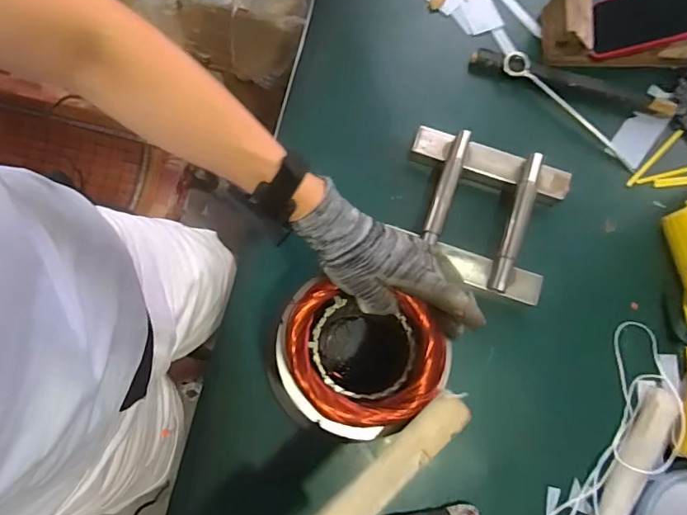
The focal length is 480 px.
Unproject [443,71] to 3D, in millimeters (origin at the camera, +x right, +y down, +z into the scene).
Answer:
(129, -247, 655)

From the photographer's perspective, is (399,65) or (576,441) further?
(399,65)

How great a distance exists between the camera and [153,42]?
309 millimetres

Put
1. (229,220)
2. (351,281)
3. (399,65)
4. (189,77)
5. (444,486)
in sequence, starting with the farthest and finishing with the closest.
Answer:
1. (229,220)
2. (399,65)
3. (444,486)
4. (351,281)
5. (189,77)

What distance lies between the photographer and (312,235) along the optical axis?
39.7cm

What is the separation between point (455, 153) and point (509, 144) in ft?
0.332

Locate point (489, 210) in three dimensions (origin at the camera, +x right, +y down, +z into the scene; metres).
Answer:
(0.180, -0.060, 0.623)

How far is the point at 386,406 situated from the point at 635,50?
562mm

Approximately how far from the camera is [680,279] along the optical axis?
61.6 centimetres

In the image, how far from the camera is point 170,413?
0.601 m

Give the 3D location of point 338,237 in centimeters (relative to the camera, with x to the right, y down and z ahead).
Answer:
(-0.6, -1.7, 39.4)

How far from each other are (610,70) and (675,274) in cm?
28.3

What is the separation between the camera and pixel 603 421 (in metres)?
0.582

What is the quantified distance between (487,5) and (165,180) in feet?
1.870

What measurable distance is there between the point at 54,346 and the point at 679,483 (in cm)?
63.5

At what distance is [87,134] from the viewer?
80.7 cm

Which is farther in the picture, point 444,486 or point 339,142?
point 339,142

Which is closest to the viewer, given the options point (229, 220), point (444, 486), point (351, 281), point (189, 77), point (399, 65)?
point (189, 77)

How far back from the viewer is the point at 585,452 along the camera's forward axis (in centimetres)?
57.3

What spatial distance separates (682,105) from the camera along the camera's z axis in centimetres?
66.4

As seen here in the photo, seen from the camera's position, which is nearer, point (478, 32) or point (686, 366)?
point (686, 366)

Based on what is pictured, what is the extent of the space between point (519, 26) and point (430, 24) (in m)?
0.122

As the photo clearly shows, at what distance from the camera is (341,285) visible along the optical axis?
0.396m
